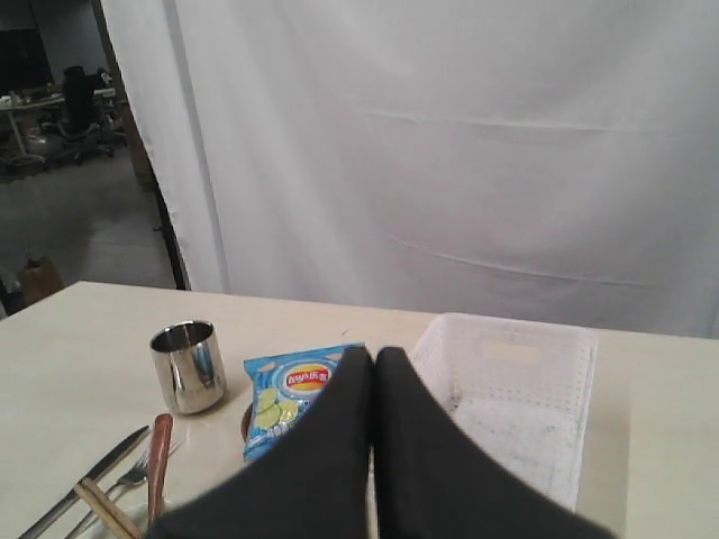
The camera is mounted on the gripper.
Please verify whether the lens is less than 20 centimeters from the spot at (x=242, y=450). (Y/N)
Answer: N
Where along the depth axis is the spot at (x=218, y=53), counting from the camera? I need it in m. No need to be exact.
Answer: 1.15 meters from the camera.
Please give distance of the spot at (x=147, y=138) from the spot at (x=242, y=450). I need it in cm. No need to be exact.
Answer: That's roughly 94 centimeters.
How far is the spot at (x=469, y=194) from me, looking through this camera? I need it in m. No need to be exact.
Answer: I'd say 1.09 meters.
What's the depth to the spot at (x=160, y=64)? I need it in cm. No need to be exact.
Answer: Depth: 117 centimeters.
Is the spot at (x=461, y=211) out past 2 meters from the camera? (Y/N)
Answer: N
